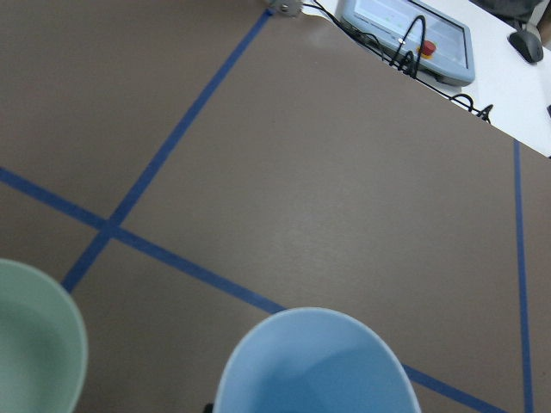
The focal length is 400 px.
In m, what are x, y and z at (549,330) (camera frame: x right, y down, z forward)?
(0.282, 0.130, 0.407)

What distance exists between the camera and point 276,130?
0.41 meters

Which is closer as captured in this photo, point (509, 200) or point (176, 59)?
point (176, 59)

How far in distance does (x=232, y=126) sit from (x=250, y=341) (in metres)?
0.27

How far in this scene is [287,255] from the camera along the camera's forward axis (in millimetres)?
341

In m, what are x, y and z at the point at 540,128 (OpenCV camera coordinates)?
(0.561, -0.162, 0.840)

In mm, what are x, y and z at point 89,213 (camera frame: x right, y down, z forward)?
(-140, 7, 298)

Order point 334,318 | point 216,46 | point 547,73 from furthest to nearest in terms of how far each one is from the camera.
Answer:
1. point 547,73
2. point 216,46
3. point 334,318

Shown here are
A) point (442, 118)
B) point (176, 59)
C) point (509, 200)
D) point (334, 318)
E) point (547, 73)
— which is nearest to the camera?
point (334, 318)

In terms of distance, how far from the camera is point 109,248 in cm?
29.0

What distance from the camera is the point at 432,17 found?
85.3 centimetres

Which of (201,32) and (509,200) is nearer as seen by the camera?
(201,32)

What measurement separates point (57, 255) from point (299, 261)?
0.18 metres

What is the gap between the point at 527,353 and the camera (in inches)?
15.00

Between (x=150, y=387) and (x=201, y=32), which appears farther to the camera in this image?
(x=201, y=32)

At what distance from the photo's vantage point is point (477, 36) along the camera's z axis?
0.96 meters

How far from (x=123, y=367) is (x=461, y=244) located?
0.35m

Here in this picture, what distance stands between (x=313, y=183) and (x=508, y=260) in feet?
0.79

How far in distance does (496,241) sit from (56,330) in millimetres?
436

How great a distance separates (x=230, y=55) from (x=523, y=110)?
28.25 inches

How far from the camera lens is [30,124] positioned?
0.32m

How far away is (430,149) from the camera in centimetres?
49.0

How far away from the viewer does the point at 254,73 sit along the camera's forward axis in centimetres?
44.5
